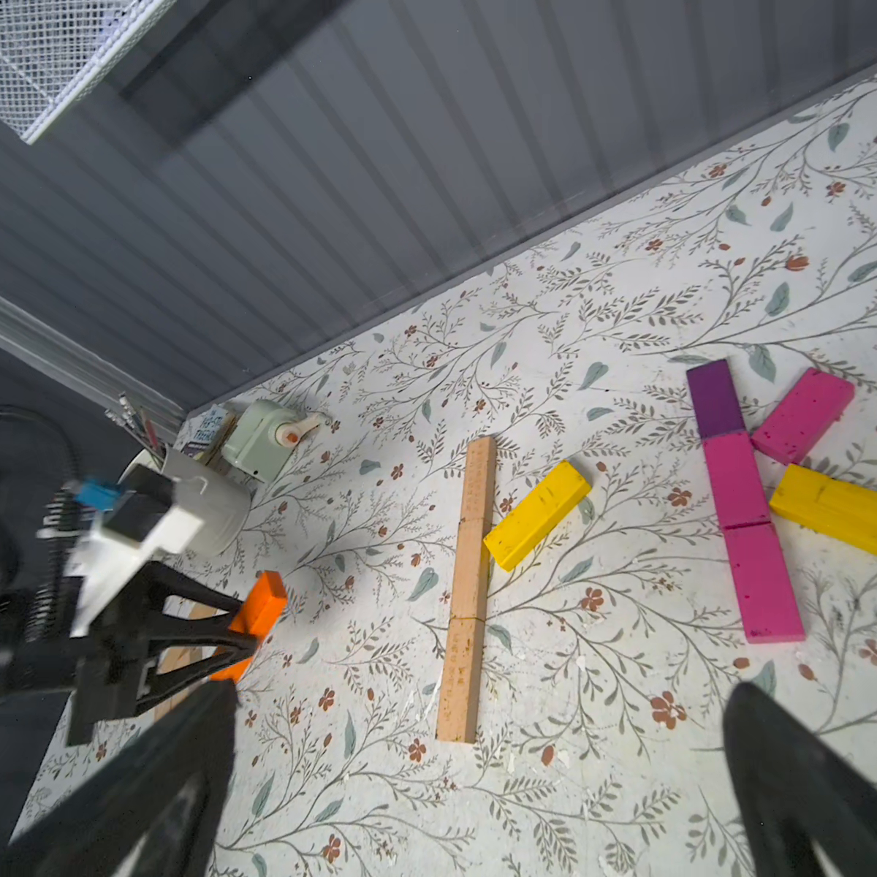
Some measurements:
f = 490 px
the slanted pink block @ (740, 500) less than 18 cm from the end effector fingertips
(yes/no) no
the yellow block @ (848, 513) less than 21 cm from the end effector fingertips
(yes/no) no
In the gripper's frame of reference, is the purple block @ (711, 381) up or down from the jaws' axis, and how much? 4.4 cm down
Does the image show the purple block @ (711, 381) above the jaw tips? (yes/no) yes
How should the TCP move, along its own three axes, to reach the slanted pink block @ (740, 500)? 16.2 cm right / 8.8 cm down / 19.9 cm forward
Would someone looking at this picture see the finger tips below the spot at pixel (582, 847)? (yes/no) no
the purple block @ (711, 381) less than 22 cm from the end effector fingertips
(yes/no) no
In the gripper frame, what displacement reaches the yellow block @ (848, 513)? 20.5 cm right / 7.5 cm down / 16.8 cm forward
